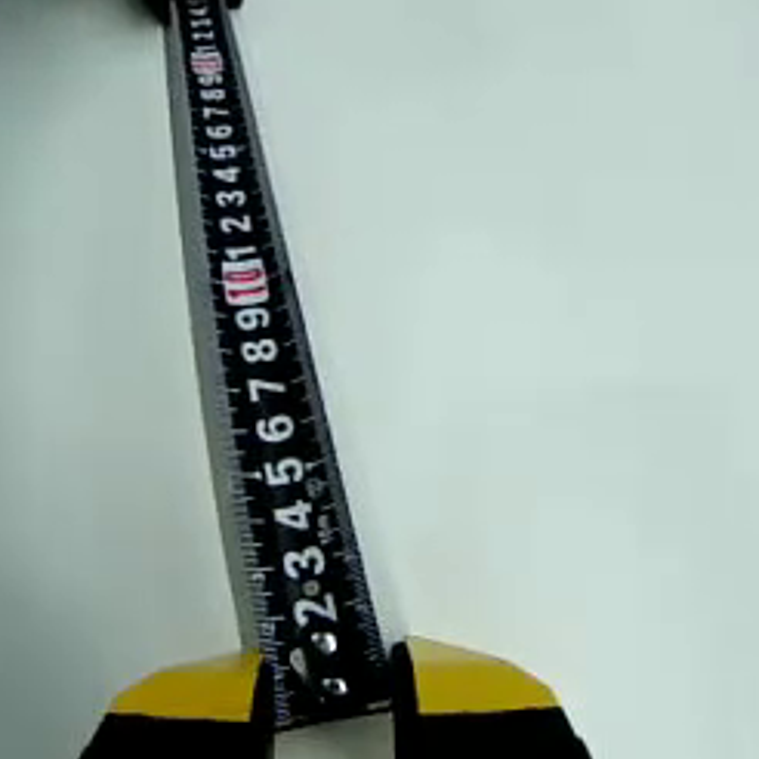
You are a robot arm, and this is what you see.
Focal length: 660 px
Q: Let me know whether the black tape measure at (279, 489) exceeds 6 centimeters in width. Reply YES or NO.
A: NO.
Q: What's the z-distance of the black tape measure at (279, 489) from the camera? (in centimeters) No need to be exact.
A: 14
